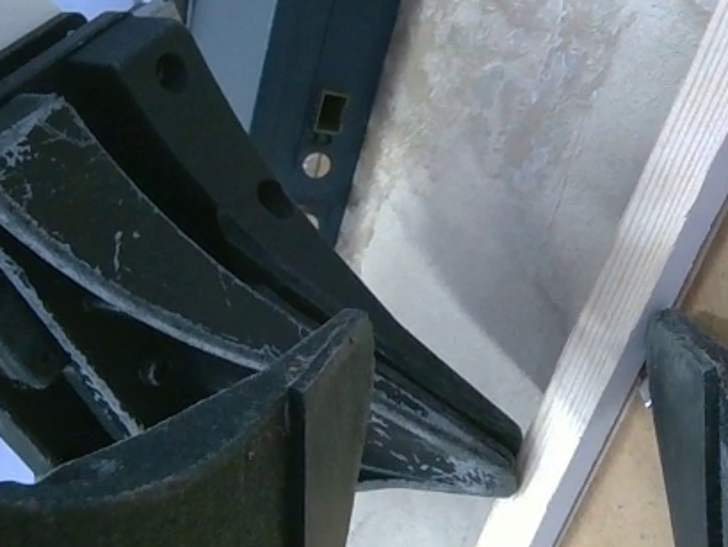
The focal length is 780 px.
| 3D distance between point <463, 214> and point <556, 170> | 4.5 centimetres |
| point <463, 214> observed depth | 23.4 centimetres |
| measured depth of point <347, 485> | 13.0 centimetres |
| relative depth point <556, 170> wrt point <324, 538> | 7.8 centimetres |
